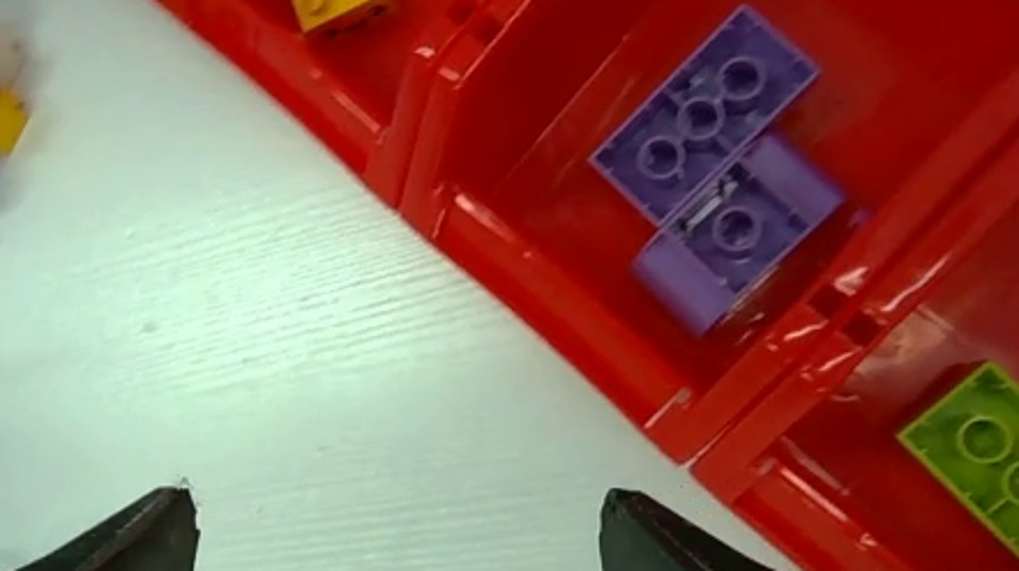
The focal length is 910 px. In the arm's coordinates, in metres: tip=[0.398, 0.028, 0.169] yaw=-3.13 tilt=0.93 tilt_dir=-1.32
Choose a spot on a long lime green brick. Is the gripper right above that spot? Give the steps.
Long lime green brick: pixel (987, 440)
Going straight down, the gripper lands at: (552, 459)
Gap right in the image ~ 0.124 m
Gap up in the image ~ 0.007 m
Image right, in the arm's axes = (cos(yaw), sin(yaw)) = (cos(-3.13), sin(-3.13)) = (-1.000, -0.012)
Image up, in the arm's axes = (-sin(yaw), cos(yaw)) = (0.012, -1.000)
Move = gap right * image right + gap up * image up = 0.124 * (-1.000, -0.012) + 0.007 * (0.012, -1.000) = (-0.124, -0.008) m
Goal = tip + move = (0.398, 0.028) + (-0.124, -0.008) = (0.274, 0.020) m
Distance to move = sqrt((-0.124)**2 + (-0.008)**2) = 0.124 m
Lined up (within 0.02 m)? 0.124 >= 0.02, so no
